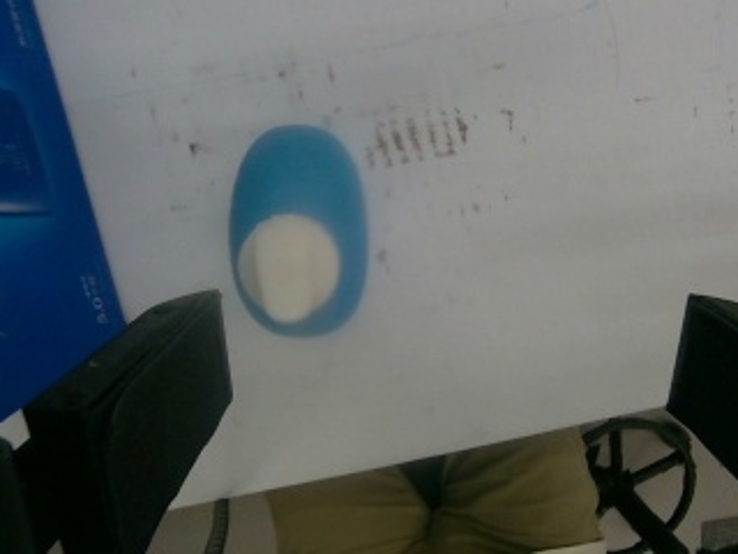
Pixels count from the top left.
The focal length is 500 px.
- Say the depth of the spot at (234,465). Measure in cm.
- The spot at (234,465) appears at a camera distance of 38.7 cm.
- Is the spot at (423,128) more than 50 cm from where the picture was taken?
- No
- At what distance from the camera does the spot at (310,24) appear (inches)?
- The estimated depth of the spot at (310,24) from the camera is 12.8 in.
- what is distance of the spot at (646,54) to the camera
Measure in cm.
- The spot at (646,54) lies at roughly 33.4 cm from the camera.
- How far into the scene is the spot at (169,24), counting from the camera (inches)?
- The distance from the camera to the spot at (169,24) is 12.8 in.
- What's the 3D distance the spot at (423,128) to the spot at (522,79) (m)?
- A string stretched from the spot at (423,128) to the spot at (522,79) would measure 0.076 m.
